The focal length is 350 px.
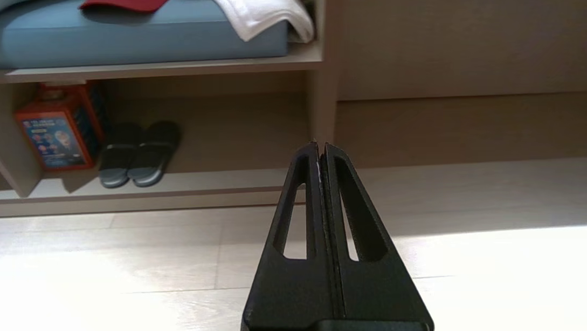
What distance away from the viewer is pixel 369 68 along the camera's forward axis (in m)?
1.306

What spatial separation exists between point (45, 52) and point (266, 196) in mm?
594

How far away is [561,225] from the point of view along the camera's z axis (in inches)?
36.87

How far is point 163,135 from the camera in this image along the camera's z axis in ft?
3.519

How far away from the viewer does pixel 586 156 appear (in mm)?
1132

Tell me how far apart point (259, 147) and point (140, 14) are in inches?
19.59

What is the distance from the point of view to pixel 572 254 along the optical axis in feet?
2.853

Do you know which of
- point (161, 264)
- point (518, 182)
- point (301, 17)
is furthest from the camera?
point (518, 182)

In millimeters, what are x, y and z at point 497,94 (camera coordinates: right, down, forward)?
(809, -283, 1401)

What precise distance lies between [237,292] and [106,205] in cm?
45.9

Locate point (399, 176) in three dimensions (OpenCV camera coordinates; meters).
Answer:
(0.324, 0.034, 1.078)

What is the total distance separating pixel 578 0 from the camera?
1.193 meters

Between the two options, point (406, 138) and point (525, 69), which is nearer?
point (406, 138)

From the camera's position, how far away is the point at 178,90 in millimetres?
1285

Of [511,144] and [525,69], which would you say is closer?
[511,144]

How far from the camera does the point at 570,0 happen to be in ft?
3.909

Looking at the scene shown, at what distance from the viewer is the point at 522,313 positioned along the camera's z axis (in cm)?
76.1

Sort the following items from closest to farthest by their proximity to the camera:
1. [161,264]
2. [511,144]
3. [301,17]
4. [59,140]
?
[301,17] → [161,264] → [59,140] → [511,144]

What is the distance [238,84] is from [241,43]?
584mm

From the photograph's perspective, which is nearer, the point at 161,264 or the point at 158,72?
the point at 158,72

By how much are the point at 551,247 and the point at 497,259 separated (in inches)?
6.07

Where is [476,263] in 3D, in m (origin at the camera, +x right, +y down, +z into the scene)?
(0.446, 0.238, 0.855)

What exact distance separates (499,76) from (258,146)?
0.980 meters
